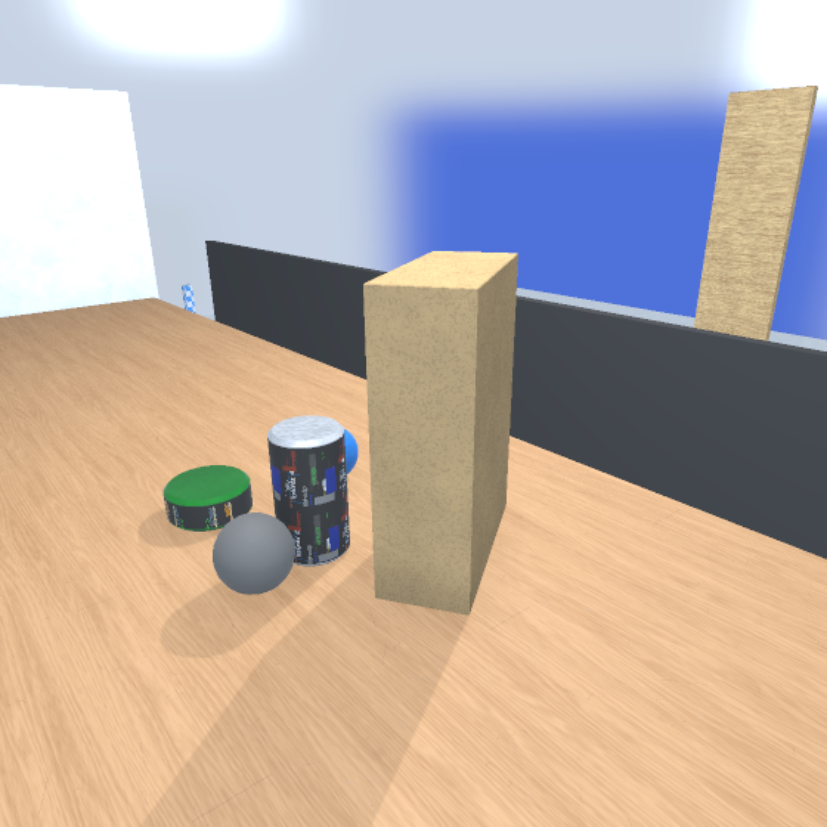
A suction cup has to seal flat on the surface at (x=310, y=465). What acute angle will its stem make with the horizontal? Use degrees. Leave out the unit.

0

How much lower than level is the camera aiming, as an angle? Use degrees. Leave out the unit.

21

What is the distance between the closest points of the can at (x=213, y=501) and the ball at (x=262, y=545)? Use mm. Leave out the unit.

74

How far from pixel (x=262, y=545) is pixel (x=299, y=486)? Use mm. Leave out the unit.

59

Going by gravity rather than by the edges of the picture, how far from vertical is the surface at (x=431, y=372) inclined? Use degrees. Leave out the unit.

0

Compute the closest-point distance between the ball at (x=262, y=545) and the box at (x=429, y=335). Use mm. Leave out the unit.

69

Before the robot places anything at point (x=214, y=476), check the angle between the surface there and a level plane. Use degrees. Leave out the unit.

0

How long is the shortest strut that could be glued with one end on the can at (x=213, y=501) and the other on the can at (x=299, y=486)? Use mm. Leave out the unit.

61

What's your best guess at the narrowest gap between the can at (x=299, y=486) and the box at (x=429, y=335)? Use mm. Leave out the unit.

46

